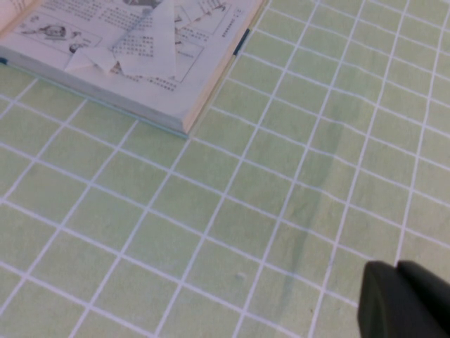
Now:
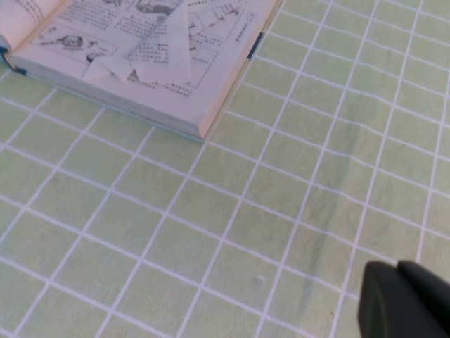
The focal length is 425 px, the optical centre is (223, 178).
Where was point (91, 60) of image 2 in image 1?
[73, 50]
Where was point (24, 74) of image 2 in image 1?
[5, 63]
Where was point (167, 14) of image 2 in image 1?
[153, 7]
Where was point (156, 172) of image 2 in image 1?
[138, 166]
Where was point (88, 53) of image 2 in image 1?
[71, 43]
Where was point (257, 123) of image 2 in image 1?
[242, 120]
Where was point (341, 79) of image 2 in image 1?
[326, 79]
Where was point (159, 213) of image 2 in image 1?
[140, 208]
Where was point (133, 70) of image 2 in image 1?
[117, 63]
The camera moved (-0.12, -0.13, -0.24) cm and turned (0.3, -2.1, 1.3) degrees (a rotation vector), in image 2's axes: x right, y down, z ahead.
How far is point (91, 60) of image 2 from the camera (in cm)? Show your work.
Match in image 1: (73, 50)
Lens distortion: small
Without the rotation = (73, 50) rotated by (-0.3, 2.1, -1.3) degrees = (88, 57)
Shift in x = 88 − 91 = -3 px, too small to triangulate
Estimated depth ≈ 38.1 cm
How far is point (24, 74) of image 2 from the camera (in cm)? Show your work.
Match in image 1: (5, 63)
Lens distortion: small
Without the rotation = (5, 63) rotated by (-0.3, 2.1, -1.3) degrees = (22, 72)
Shift in x = 22 − 24 = -2 px, too small to triangulate
Estimated depth ≈ 38.8 cm
